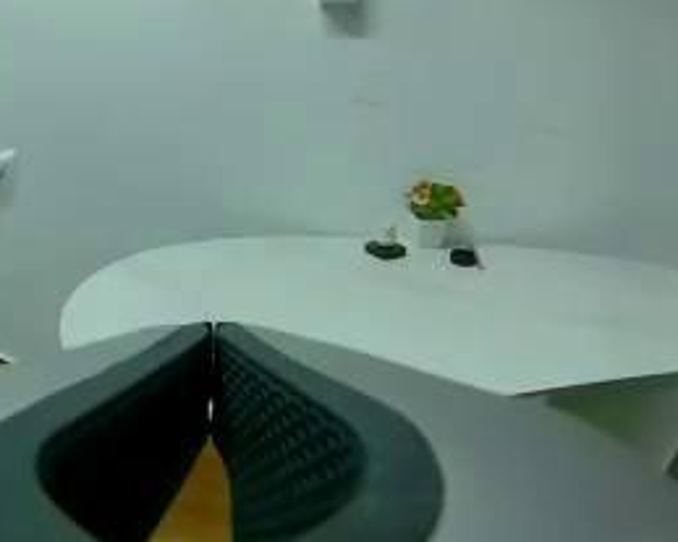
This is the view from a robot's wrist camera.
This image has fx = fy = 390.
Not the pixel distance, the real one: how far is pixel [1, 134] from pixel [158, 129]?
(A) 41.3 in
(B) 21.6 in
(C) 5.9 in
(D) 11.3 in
B
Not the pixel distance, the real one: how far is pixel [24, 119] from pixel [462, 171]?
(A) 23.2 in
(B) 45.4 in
B
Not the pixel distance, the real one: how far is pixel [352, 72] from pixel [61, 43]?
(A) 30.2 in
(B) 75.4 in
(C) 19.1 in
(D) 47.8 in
A
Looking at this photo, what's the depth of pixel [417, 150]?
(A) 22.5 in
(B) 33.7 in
B
